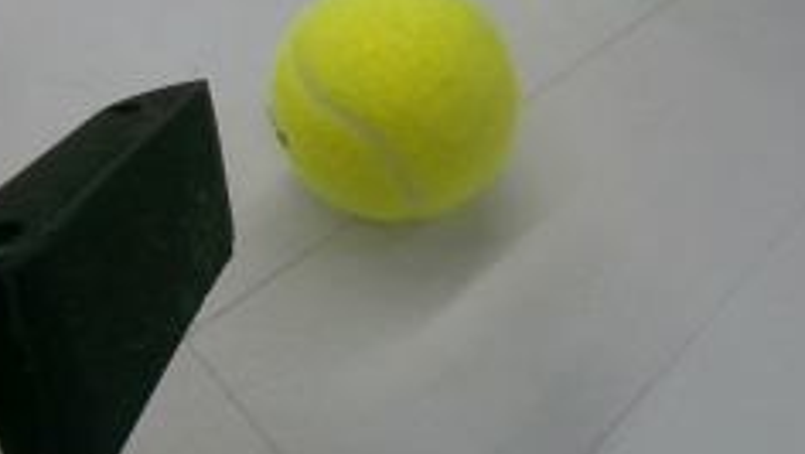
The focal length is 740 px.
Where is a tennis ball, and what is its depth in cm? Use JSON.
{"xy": [393, 83], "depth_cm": 17.2}
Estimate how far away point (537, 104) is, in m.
0.248
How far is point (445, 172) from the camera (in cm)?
18.2
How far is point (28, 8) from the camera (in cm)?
25.4
